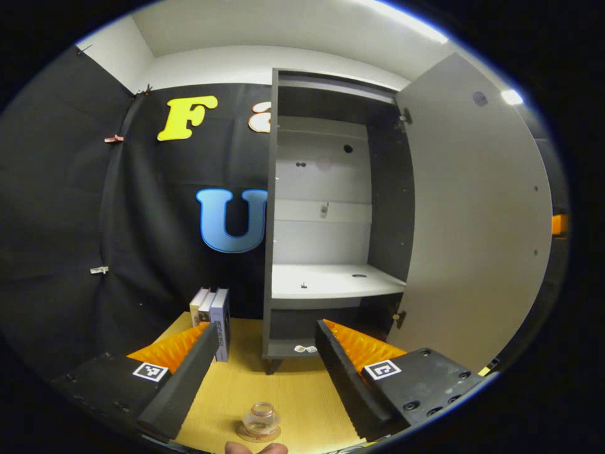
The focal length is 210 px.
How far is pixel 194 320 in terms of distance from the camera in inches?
17.40

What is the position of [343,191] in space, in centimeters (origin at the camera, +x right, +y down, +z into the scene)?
(15.2, -14.4, 71.0)

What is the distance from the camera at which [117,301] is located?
610mm

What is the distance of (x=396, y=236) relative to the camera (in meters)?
0.553

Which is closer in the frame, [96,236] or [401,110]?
[401,110]

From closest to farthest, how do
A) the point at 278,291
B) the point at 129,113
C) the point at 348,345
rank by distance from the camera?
the point at 348,345, the point at 278,291, the point at 129,113

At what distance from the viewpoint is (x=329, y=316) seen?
25.25 inches

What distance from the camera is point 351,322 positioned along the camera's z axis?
0.594 meters

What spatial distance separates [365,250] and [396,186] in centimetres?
30.1

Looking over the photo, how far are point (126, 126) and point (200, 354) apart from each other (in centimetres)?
119.5

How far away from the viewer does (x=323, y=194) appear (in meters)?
0.697

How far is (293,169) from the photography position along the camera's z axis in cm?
67.8

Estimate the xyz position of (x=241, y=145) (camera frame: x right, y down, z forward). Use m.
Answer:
(-0.260, -0.423, 0.811)

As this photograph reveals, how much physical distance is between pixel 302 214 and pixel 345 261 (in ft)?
0.825

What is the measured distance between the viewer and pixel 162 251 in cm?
72.0

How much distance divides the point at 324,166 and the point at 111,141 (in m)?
1.021

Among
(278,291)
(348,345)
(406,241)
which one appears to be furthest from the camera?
(406,241)

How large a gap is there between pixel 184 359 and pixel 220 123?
100.6 cm

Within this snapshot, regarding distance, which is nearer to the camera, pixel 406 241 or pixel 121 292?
pixel 406 241

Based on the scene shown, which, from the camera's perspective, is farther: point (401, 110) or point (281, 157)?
point (281, 157)

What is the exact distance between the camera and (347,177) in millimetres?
712

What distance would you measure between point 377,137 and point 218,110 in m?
0.749

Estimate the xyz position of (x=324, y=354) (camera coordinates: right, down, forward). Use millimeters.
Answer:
(21, 102, 116)
